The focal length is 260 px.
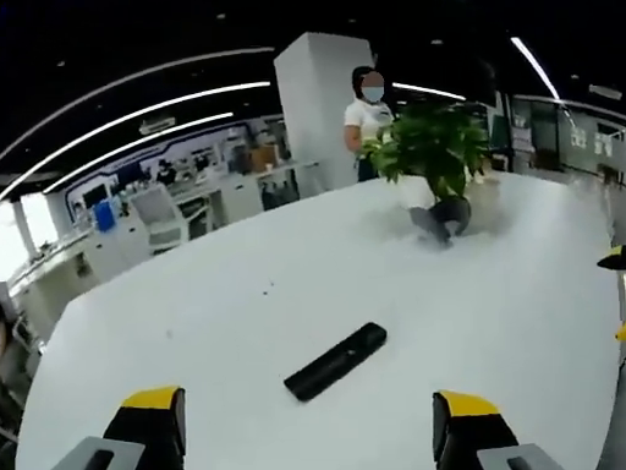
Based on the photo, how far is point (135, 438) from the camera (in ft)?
0.16

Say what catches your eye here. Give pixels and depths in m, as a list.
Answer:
- white table (275, 279): 0.533 m
- black remote (335, 361): 0.293 m

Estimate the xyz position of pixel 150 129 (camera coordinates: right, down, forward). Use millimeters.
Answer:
(-3147, -2169, 4060)

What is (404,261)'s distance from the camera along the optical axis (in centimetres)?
50.4

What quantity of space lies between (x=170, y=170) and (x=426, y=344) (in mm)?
5186

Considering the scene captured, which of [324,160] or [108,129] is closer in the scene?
[324,160]

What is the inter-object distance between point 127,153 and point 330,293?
5365 millimetres

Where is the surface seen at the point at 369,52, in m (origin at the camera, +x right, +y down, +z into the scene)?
(0.695, -2.300, 2.581)

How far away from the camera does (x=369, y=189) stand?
3.634 ft

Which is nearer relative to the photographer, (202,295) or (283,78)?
(202,295)

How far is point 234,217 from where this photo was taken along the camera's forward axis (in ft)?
8.10

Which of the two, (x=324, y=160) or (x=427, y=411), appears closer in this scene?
(x=427, y=411)

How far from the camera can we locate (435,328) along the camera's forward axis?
1.041 feet

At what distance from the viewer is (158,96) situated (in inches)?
125.88

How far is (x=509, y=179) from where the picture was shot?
992 mm

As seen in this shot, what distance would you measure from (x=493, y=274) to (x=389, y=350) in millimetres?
265

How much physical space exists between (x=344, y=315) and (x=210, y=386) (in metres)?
0.23

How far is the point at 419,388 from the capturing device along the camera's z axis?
0.777ft
